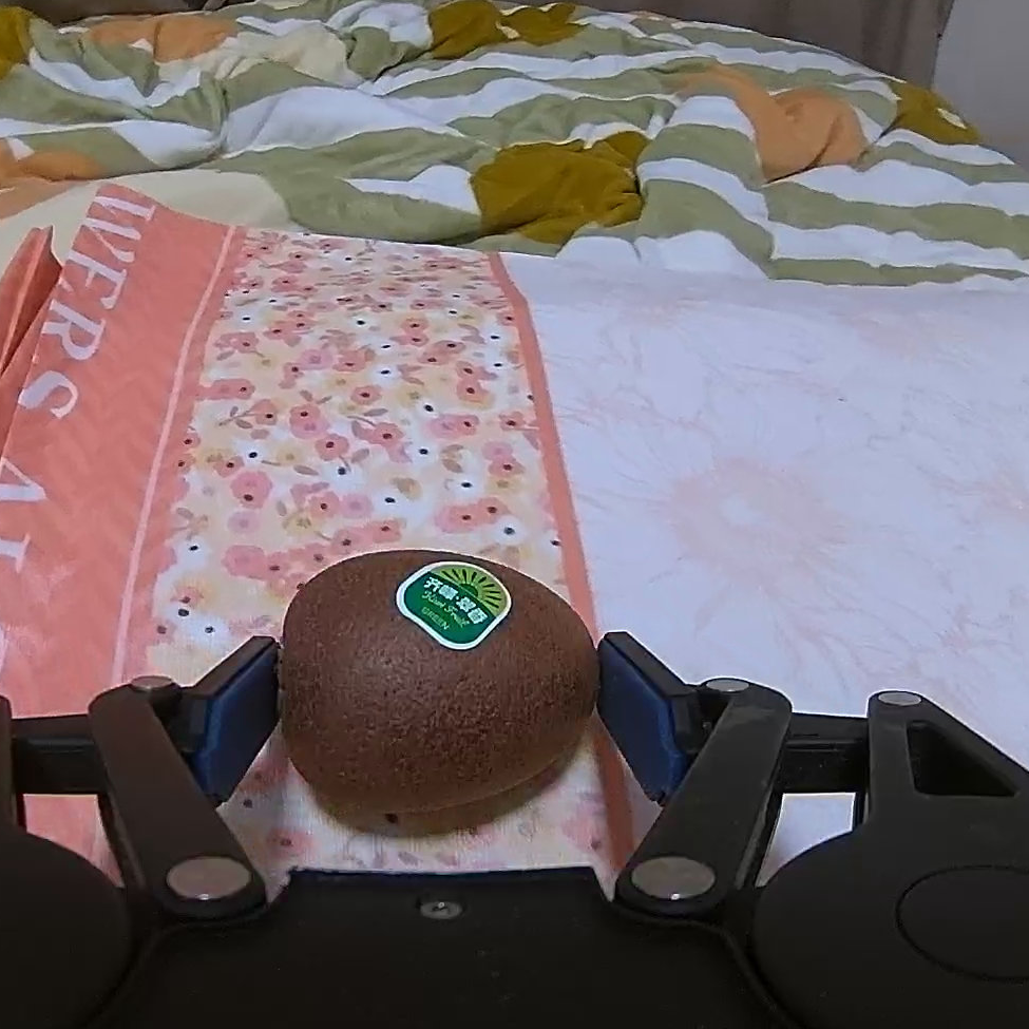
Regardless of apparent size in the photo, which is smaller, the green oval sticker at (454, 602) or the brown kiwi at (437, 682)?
the green oval sticker
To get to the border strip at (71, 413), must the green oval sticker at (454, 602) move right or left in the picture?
left
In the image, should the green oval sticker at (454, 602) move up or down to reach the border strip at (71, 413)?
up
